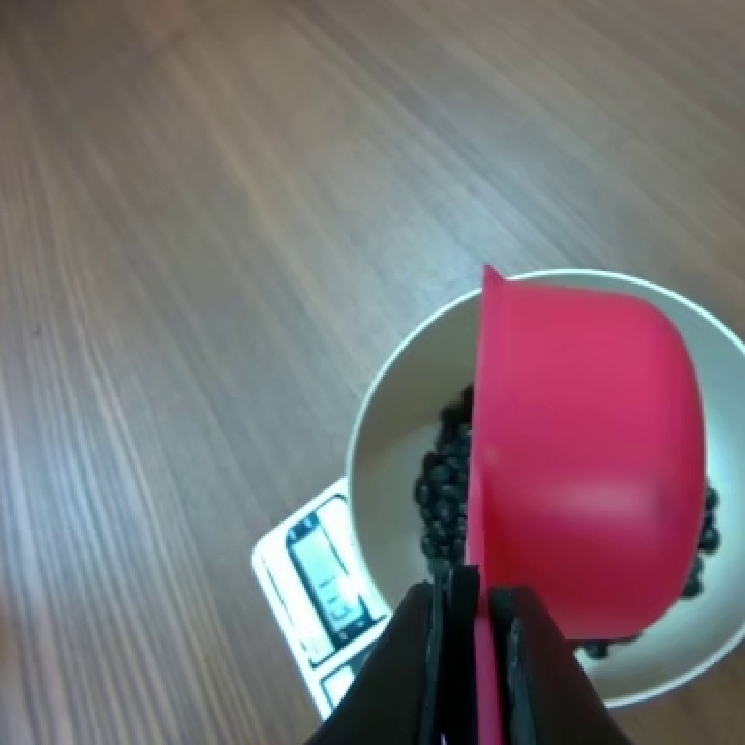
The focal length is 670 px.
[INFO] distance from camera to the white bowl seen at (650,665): 0.24 metres.
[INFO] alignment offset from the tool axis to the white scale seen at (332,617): 0.07 metres left; 0.18 metres down.
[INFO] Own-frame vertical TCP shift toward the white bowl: Down.
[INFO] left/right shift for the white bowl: 0.06 metres right.
